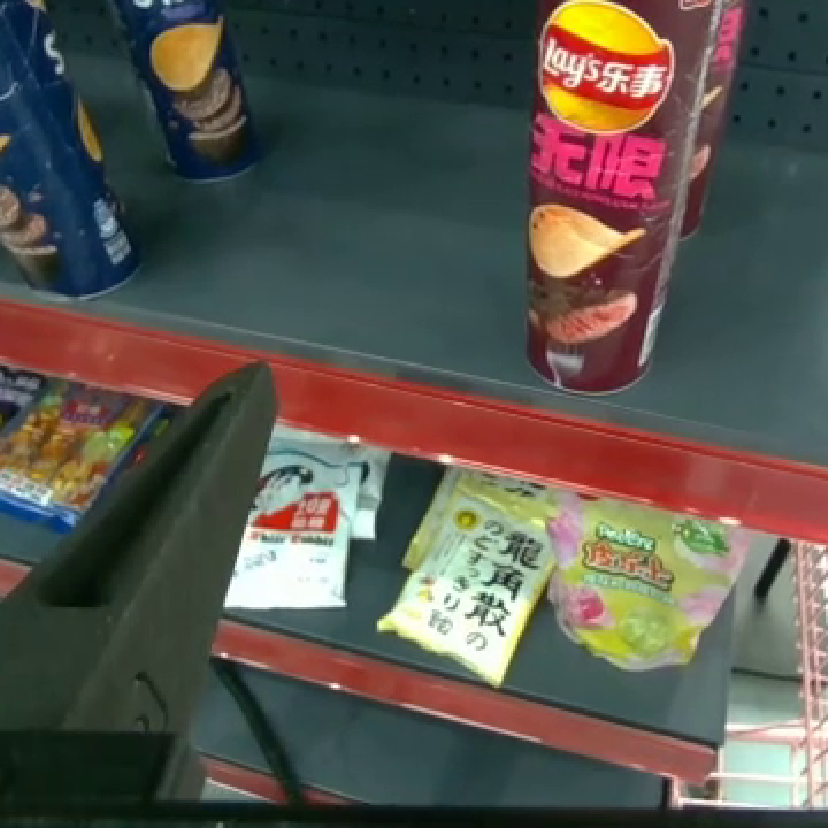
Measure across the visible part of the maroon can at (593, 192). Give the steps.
Real size ≈ 6.1 cm
Edge pixels: (530, 187), (683, 199)
Apparent size = √((683 - 530)² + (199 - 187)²) = 153 px
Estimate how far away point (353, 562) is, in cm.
78.9
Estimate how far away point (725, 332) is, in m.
0.41
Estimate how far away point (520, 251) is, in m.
0.46
